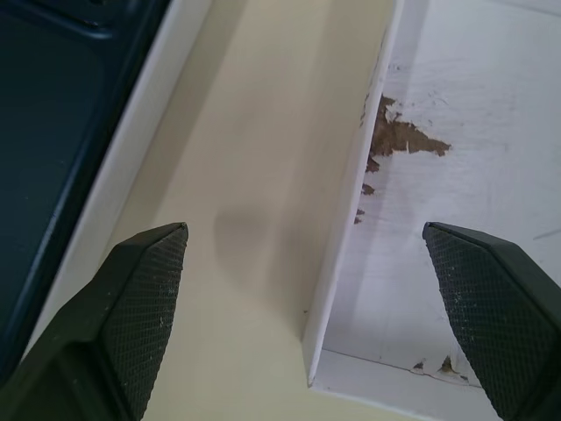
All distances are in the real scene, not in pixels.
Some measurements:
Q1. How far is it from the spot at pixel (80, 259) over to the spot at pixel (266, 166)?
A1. 7.0 centimetres

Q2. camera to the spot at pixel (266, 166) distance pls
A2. 13.2 centimetres

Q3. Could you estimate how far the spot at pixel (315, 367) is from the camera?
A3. 10.6 centimetres

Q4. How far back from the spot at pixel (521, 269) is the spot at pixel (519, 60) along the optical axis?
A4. 6.5 centimetres

